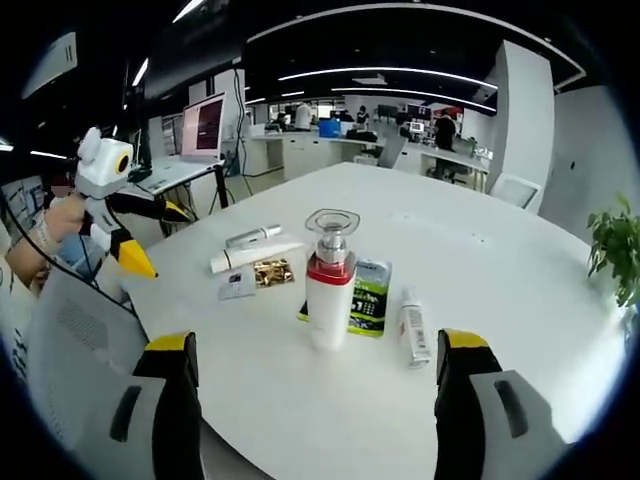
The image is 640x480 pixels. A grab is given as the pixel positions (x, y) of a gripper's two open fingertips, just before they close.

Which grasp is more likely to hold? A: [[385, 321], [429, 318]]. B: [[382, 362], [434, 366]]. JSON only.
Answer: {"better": "A", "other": "off_balance"}

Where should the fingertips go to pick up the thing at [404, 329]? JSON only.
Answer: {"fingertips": [[382, 324], [433, 324]]}

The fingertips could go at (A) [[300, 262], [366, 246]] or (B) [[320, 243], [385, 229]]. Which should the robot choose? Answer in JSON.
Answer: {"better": "A", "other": "finger_hits_object"}

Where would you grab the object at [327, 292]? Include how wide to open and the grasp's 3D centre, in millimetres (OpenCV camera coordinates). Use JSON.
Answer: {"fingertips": [[295, 252], [370, 254]], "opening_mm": 62, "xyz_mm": [13, 11, 173]}

